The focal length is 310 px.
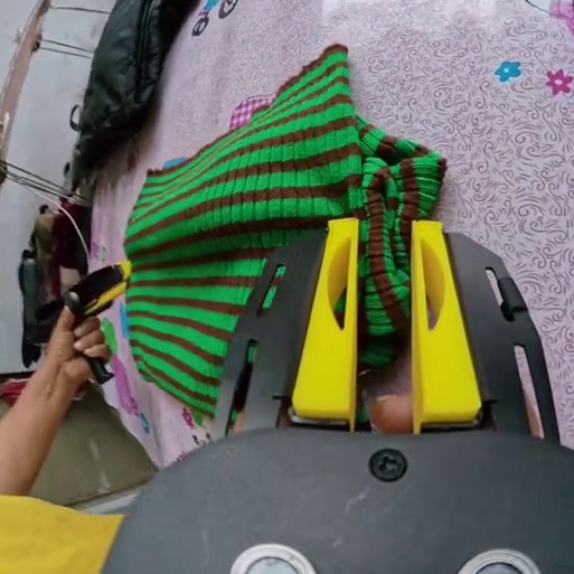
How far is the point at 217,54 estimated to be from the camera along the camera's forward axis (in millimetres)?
383

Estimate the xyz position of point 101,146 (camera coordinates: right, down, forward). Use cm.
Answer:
(-47.1, -30.2, 66.3)

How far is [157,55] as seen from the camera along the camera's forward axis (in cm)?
48.6

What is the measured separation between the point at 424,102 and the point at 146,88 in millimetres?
534

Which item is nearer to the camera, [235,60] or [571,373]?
[571,373]

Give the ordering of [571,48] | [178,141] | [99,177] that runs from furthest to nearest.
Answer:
[99,177]
[178,141]
[571,48]

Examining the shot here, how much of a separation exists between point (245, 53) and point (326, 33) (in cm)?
14.4

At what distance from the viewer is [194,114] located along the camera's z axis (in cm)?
42.5

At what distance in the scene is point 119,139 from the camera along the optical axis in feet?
2.116

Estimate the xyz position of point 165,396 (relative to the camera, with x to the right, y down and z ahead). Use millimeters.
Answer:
(-227, 202, 561)

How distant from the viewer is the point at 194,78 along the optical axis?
1.423 feet

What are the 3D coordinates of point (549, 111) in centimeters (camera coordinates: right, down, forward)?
(14.7, -9.7, 11.6)

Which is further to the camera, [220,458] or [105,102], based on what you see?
[105,102]

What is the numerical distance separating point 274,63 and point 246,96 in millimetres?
53

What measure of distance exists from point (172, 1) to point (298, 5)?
39.9 cm

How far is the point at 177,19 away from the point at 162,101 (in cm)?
18.9

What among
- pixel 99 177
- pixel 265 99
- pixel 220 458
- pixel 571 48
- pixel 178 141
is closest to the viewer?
pixel 220 458

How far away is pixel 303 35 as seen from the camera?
25.5 centimetres

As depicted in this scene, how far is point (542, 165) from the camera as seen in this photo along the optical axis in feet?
0.411

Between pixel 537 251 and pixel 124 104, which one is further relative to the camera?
pixel 124 104

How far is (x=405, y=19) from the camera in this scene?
0.583ft

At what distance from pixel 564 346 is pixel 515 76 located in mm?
169

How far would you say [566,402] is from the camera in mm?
130
